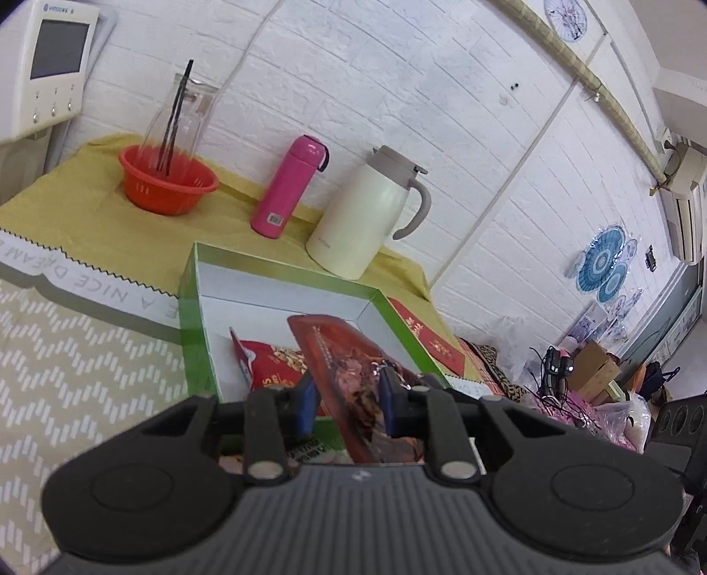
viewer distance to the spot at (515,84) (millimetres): 606
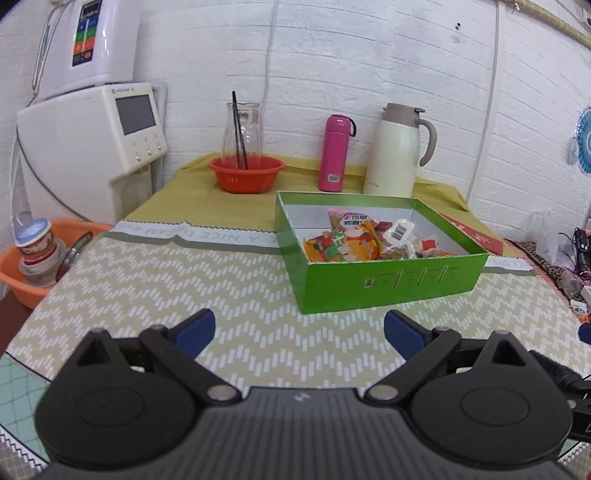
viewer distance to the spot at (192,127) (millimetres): 684
